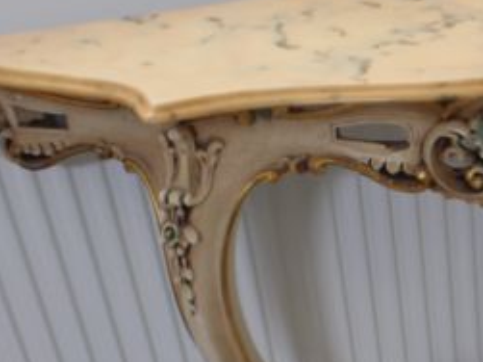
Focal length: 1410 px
Tell me the distance between the camera and the acanthus leaf carving at 183,201. Use feet. Answer in a sentence. The acanthus leaf carving at 183,201 sits about 6.0 feet away.
Distance between the console table at 410,131 and the acanthus leaf carving at 183,201 please
Use feet. Tell me briefly. Straight line: 1.0 feet.
Determine whether the spot at pixel 93,218 is located at a distance greater than 20 feet from the camera. (Y/N) N
How far is the spot at pixel 256,81 located from the marble table top at 393,33? Use feet. Tell me briefly. 0.8 feet
How far off is the spot at pixel 16,81 from whoever took this picture? Use feet. Tell me briefly. Roughly 6.0 feet.
